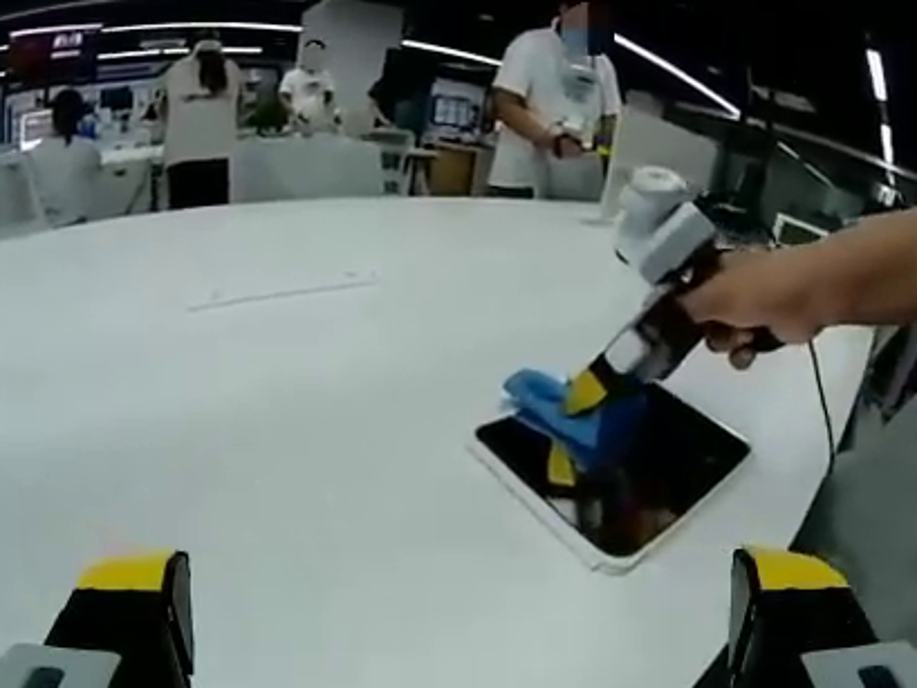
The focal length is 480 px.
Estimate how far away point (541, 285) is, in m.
0.771
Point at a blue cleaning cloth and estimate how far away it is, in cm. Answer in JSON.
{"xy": [597, 435], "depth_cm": 34.9}
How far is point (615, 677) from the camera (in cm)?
20.7
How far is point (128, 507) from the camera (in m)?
0.263
